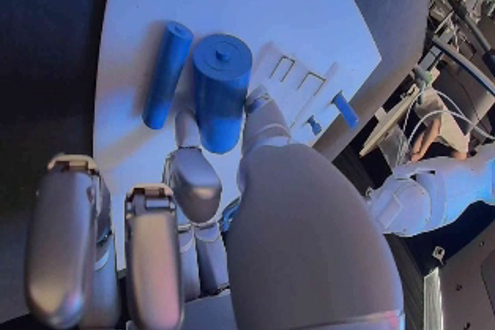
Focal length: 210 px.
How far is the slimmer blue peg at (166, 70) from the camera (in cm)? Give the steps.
Physical size ≈ 4.9 cm
Endpoints: (148, 125), (182, 23)
Size in the image = √((182 - 148)² + (125 - 23)²) = 108 px
Depth = focal length · physical size / size in the image = 210 · 4.9 / 108 = 9.5 cm
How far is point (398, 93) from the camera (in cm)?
135.1
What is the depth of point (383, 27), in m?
0.23
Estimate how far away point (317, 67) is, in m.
0.20
